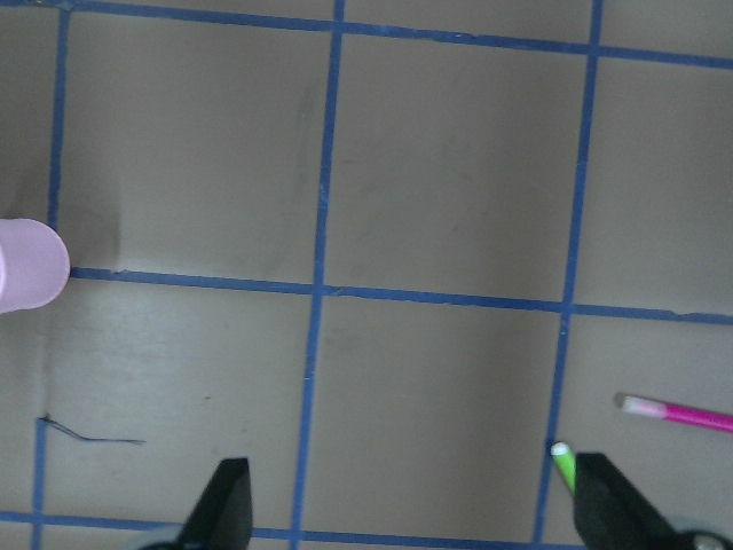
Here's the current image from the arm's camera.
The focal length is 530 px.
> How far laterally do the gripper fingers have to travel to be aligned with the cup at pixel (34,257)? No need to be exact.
11 inches left
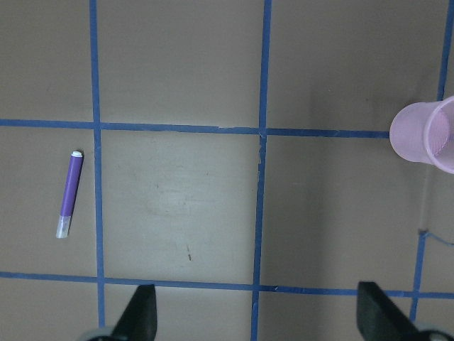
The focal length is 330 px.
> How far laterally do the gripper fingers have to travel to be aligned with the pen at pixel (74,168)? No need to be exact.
9 inches left
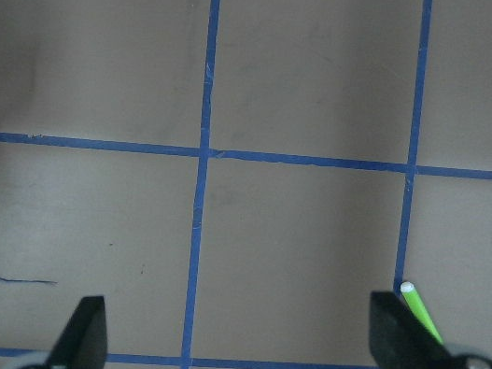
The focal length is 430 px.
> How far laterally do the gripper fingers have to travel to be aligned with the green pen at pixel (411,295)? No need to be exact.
9 inches right
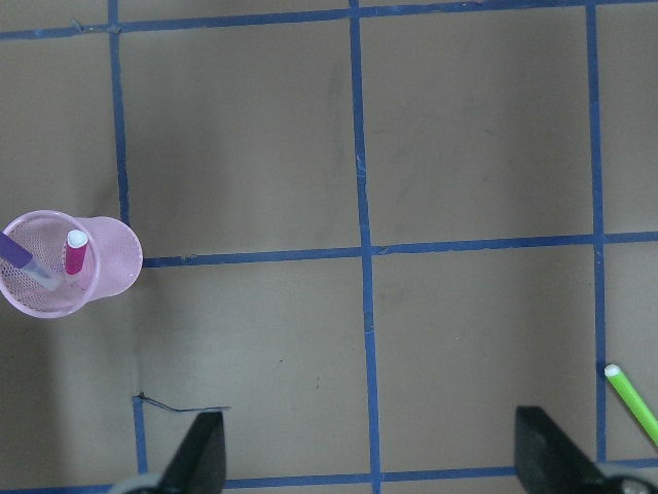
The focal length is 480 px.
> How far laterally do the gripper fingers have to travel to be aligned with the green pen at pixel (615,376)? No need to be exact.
11 inches right
